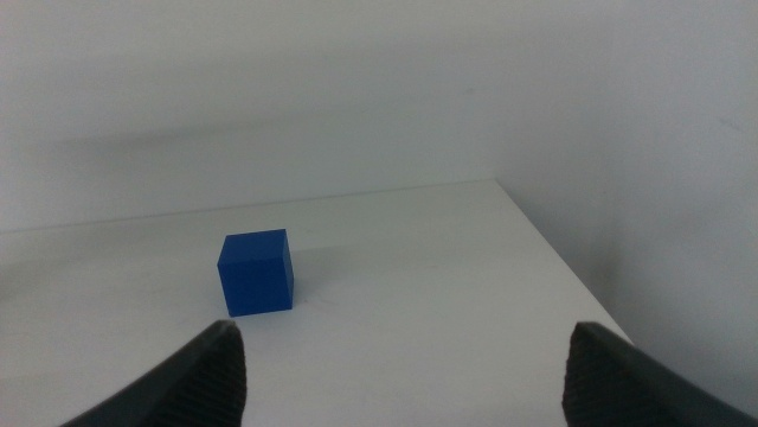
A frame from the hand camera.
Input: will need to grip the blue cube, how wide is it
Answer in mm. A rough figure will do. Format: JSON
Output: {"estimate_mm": 56}
